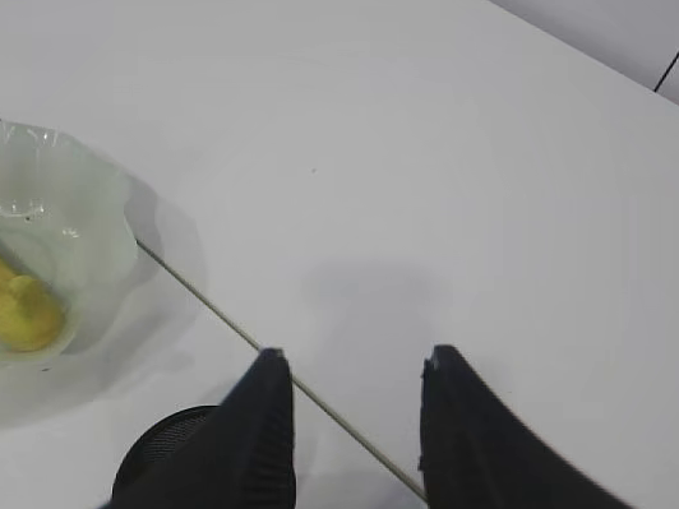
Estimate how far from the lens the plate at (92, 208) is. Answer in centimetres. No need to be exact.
About 46 centimetres.
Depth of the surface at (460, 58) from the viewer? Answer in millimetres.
About 716 millimetres.
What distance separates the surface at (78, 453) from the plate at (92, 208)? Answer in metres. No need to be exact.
About 0.17 metres.
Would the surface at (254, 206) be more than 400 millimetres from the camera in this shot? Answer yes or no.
Yes.
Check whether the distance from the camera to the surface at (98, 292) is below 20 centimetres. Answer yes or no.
No.
